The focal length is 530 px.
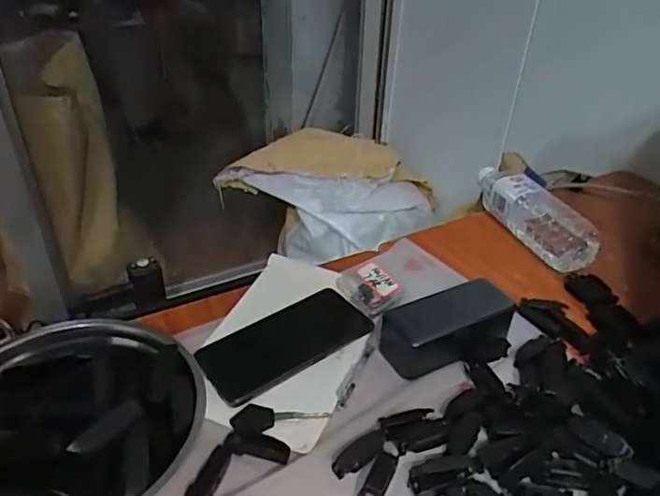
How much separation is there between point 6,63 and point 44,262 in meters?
0.41

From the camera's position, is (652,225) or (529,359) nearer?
(529,359)

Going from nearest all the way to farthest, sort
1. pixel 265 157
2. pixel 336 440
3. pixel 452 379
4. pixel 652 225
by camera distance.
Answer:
pixel 336 440 → pixel 452 379 → pixel 652 225 → pixel 265 157

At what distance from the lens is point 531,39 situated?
1.09 metres

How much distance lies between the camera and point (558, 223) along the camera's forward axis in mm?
640

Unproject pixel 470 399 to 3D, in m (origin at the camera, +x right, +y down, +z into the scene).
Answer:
(0.124, 0.133, 0.468)

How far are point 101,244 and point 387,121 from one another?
30.86 inches

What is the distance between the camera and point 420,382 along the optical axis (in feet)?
1.61

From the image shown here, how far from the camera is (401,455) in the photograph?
16.93 inches

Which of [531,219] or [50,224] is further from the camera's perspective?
[50,224]

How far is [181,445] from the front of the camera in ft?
1.24

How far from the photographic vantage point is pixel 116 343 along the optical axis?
470 mm

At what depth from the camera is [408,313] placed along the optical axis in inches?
20.13

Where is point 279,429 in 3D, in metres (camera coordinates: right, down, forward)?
(-0.042, 0.150, 0.442)

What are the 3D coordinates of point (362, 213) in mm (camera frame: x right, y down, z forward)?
(71, -75, 1172)

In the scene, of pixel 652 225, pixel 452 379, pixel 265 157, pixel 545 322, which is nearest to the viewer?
pixel 452 379

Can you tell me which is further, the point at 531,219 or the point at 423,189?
the point at 423,189

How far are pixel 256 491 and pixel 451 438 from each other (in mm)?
162

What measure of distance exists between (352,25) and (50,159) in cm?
71.2

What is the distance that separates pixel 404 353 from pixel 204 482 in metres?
0.20

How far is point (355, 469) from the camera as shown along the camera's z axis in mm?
419

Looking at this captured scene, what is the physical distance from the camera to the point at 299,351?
51.5 cm

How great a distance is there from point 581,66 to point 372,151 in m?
0.52
